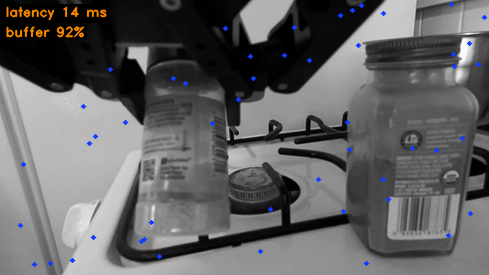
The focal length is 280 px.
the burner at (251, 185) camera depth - 0.280 m
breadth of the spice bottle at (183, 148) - 0.039 m
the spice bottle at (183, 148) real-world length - 0.078 m
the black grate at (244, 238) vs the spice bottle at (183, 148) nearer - The spice bottle
